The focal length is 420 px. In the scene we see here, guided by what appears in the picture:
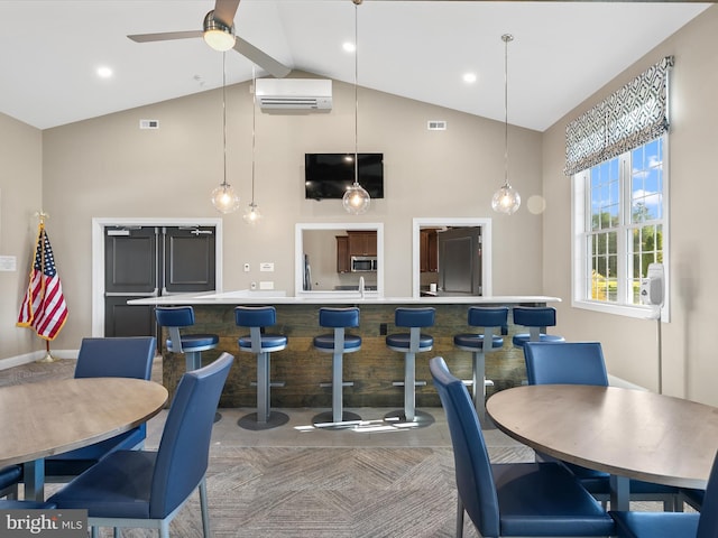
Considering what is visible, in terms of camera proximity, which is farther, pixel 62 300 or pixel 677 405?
pixel 62 300

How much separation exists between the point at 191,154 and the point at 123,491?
18.4 feet

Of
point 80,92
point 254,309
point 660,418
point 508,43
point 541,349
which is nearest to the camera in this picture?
point 660,418

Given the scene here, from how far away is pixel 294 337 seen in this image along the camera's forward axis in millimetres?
3914

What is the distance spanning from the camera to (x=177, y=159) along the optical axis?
6227mm

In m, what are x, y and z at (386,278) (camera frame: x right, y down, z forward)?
(0.41, 0.14, 6.21)

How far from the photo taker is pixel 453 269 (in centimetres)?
697

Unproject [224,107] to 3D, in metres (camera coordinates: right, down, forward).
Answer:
(-2.01, -2.44, 6.26)

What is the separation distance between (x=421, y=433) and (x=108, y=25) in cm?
503

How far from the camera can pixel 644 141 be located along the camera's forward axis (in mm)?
3887

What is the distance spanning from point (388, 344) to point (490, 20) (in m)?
3.28

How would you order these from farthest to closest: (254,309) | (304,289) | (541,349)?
(304,289) > (254,309) > (541,349)

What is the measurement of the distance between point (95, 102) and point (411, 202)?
4638mm

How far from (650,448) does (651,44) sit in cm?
411

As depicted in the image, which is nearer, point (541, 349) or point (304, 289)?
point (541, 349)

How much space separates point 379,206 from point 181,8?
3373 millimetres

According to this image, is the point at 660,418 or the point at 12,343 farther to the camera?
the point at 12,343

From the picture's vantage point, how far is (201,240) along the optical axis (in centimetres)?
632

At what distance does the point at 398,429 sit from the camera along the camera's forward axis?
3.40 meters

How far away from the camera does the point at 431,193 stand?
20.5 ft

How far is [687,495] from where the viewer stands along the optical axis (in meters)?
1.55

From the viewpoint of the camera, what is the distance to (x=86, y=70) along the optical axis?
5.02 m

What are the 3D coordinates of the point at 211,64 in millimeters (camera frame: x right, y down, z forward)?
(-1968, -2731, 5559)
